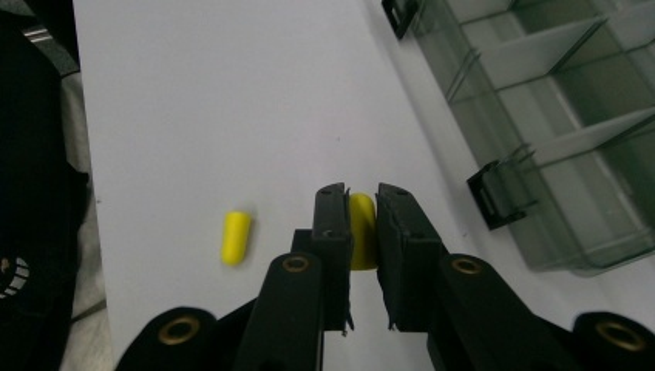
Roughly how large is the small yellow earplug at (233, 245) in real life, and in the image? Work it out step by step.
True size ≈ 2.4 cm
Edges: (231, 265), (238, 213)
Apparent size = √((238 - 231)² + (265 - 213)²) = 52 px
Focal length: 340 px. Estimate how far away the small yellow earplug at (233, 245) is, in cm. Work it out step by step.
Depth = focal length · true size / apparent size = 340 · 2.4 / 52 = 15.7 cm
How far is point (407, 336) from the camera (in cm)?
15.0
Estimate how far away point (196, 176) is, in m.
0.18
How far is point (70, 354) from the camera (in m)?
0.21
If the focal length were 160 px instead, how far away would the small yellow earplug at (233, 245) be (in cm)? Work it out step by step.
Depth = focal length · true size / apparent size = 160 · 2.4 / 52 = 7.4 cm
